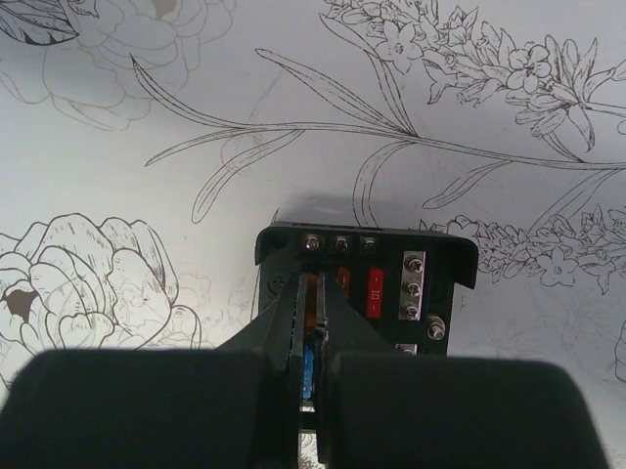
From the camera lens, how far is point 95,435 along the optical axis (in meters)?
0.03

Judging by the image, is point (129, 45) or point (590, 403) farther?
point (590, 403)

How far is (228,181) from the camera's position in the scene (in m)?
0.18

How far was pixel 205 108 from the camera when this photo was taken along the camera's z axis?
17.4cm

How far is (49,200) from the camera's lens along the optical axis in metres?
0.18

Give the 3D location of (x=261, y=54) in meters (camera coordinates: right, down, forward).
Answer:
(-0.025, -0.082, 0.172)

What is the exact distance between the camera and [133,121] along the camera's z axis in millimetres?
174

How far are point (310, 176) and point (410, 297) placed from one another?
0.07 meters

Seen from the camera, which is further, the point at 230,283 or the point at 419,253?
the point at 230,283

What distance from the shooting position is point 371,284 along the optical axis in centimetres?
15.8

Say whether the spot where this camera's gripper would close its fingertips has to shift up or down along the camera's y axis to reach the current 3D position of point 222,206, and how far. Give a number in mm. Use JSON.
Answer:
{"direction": "up", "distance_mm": 32}

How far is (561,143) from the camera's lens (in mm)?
181

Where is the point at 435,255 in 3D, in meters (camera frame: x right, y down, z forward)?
(0.050, 0.008, 0.161)

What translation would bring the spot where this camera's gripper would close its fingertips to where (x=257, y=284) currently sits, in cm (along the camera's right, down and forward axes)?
(-2.2, 0.5, 3.5)

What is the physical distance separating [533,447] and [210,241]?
0.545 ft

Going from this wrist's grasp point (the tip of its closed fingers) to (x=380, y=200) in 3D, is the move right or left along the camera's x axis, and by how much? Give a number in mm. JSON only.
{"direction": "right", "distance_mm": 36}

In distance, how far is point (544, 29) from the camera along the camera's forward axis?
175 mm

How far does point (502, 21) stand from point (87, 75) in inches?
7.48

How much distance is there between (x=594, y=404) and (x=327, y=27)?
229mm

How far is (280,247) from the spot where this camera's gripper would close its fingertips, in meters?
0.02

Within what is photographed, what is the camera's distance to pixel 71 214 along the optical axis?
178 millimetres

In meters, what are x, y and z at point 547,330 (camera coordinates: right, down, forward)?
(0.116, 0.047, 0.191)

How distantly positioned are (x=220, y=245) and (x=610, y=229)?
19.0cm

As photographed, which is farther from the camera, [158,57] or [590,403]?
[590,403]

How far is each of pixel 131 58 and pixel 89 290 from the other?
0.11 metres
